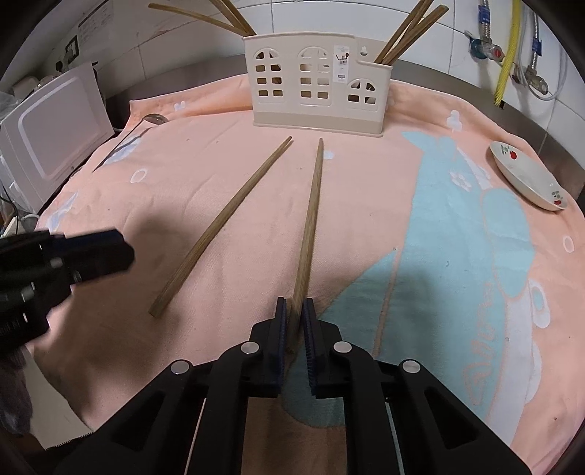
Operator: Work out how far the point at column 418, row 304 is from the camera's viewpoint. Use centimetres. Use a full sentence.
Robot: Along the camera's viewing axis, the point at column 418, row 304 is 12.5 cm out.
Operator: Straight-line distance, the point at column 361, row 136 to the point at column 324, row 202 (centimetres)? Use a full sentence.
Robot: A string stretched from the point at column 361, row 136 to the point at column 324, row 202 would measure 15.9 cm.
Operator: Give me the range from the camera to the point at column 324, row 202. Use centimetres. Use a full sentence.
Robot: The camera depth at the point at column 324, row 202 is 18.3 cm.
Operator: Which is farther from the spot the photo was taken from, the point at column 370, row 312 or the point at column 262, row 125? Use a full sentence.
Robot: Of the point at column 370, row 312 and the point at column 262, row 125, the more remote from the camera is the point at column 262, row 125.
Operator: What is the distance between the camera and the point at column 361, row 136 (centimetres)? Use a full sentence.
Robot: The distance from the camera to the point at column 361, row 136 is 26.9 cm.
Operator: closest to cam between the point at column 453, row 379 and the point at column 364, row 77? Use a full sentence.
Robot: In this photo, of the point at column 453, row 379 and the point at column 364, row 77, the one closer to the camera is the point at column 453, row 379.
